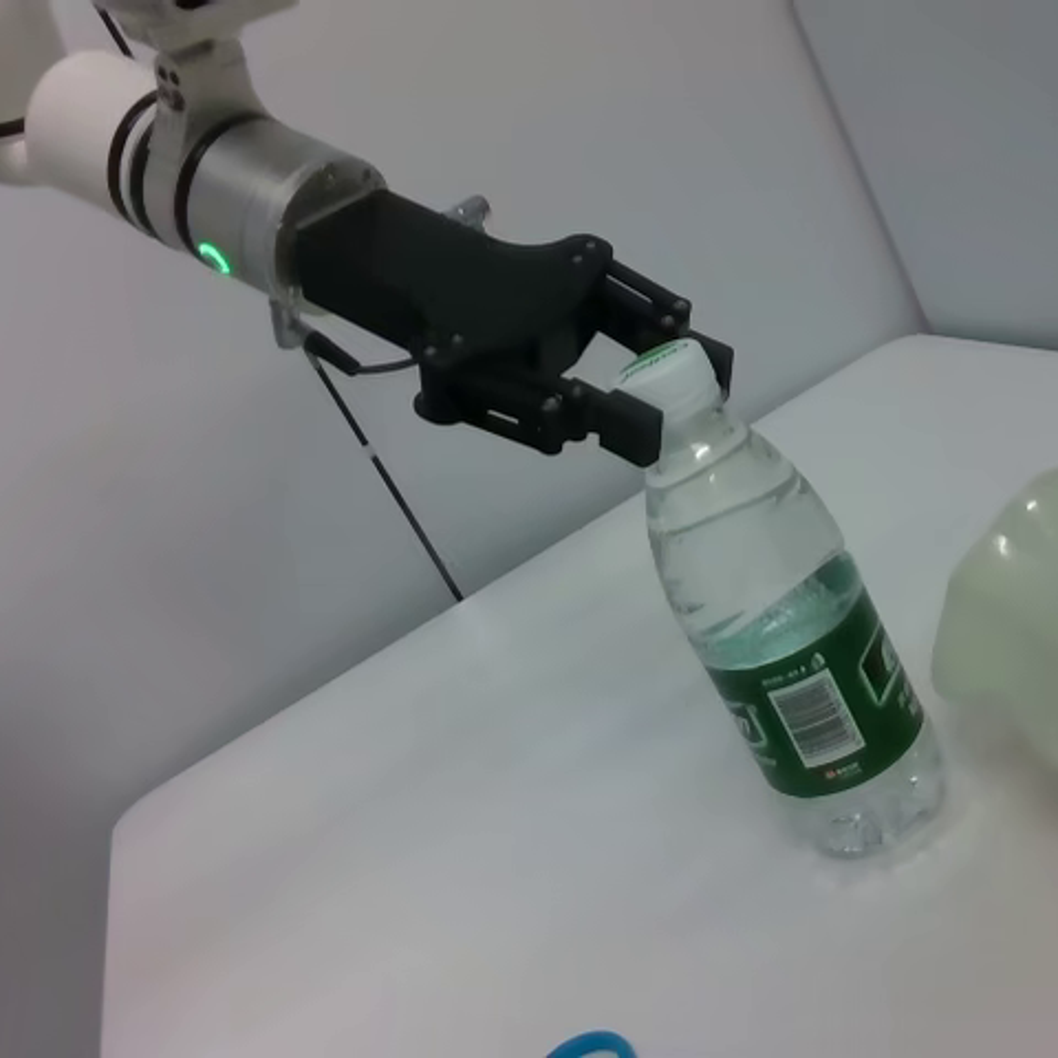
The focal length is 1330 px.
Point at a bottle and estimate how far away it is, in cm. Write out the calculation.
Location: (768, 596)
Edge pixels: (648, 354), (893, 845)
Size in pixels = √((893 - 648)² + (845 - 354)²) = 549 px
True size ≈ 18.1 cm
Distance = focal length × true size / size in pixels = 1330 × 18.1 / 549 = 43.8 cm
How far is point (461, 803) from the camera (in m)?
0.62
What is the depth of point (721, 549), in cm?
41.3
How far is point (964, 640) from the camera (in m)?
0.45
